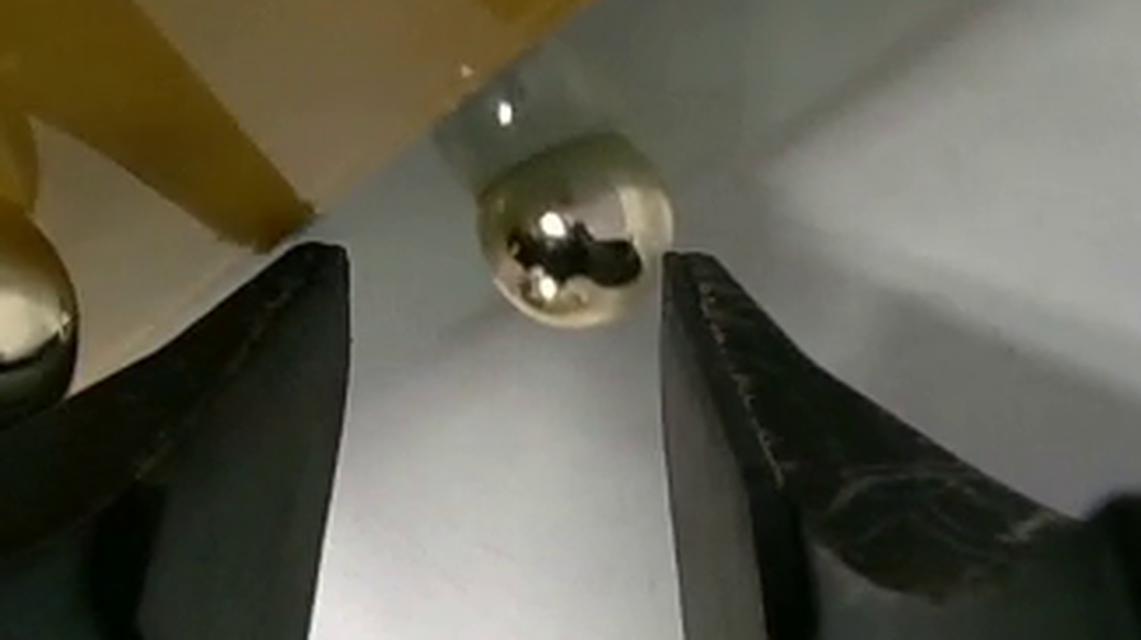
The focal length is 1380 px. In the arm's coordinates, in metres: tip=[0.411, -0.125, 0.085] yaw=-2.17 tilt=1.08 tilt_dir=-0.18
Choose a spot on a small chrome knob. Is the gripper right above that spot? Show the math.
Small chrome knob: pixel (575, 232)
Spot straight below the gripper: (498, 282)
Offset right in the picture ≈ 0.002 m
Offset up in the picture ≈ 0.006 m
Picture right, in the arm's axes = (cos(yaw), sin(yaw)) = (cos(-2.17), sin(-2.17)) = (-0.564, -0.826)
Picture up, in the arm's axes = (-sin(yaw), cos(yaw)) = (0.826, -0.564)
Move = offset right * picture right + offset up * picture up = 0.002 * (-0.564, -0.826) + 0.006 * (0.826, -0.564) = (0.004, -0.005) m
Target = tip + move = (0.411, -0.125) + (0.004, -0.005) = (0.415, -0.130) m
Length of the move = sqrt(0.004^2 + (-0.005)^2) = 0.006 m
Lined up (within 0.02 m)? 0.006 < 0.02, so yes
